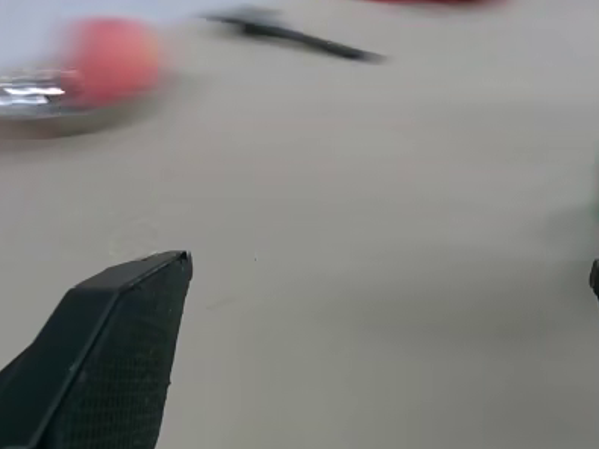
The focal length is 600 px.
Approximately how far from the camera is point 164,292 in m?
0.09

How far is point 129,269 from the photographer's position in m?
0.09

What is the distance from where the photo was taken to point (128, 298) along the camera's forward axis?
77 millimetres

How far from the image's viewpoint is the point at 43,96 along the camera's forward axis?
461 millimetres
